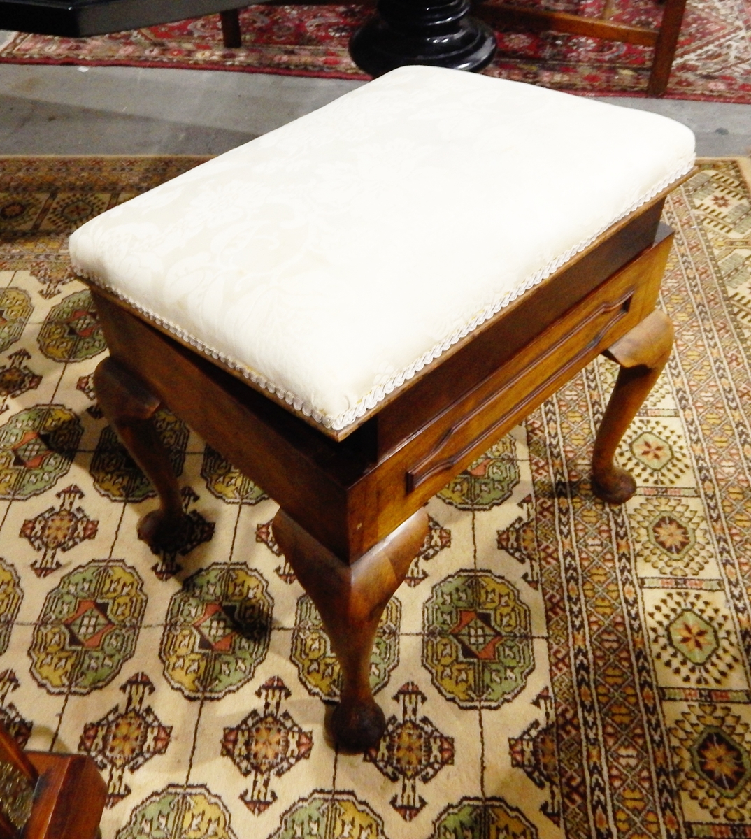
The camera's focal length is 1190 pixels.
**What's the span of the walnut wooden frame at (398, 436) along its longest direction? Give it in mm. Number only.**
547

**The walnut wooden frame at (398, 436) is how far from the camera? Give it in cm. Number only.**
108.3

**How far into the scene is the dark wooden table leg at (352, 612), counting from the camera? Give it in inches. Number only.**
43.0

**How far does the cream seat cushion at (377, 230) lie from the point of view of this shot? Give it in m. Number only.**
1.078

